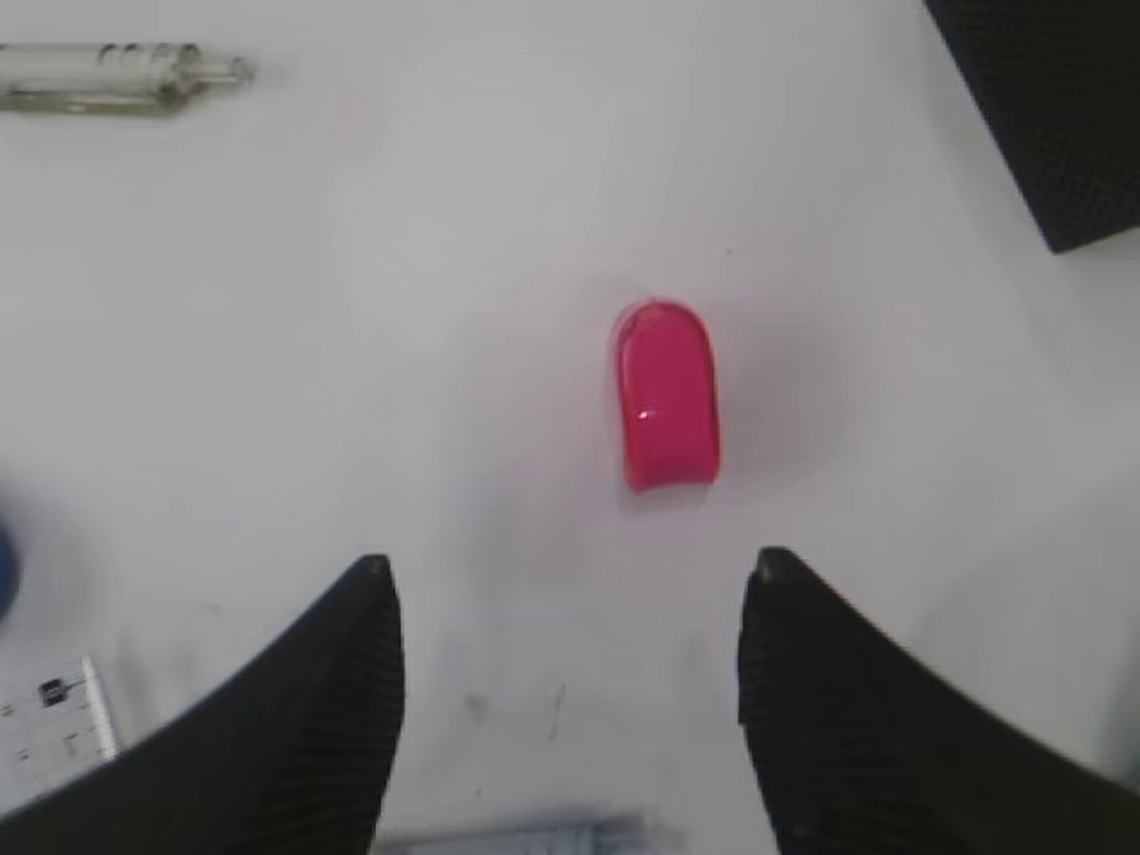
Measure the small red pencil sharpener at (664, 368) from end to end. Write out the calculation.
Real size ≈ 3.7 cm
Edges: (659, 301), (675, 483)
Apparent size = sqrt((675 - 659)^2 + (483 - 301)^2) = 183 px
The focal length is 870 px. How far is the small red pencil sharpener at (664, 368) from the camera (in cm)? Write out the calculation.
Distance from the camera = focal length * real size / apparent size = 870 * 3.7 / 183 = 17.6 cm
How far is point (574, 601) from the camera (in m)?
0.201
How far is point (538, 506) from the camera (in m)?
0.203
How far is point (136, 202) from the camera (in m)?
0.208
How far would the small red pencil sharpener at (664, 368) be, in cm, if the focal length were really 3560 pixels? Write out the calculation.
Distance from the camera = focal length * real size / apparent size = 3560 * 3.7 / 183 = 72.0 cm
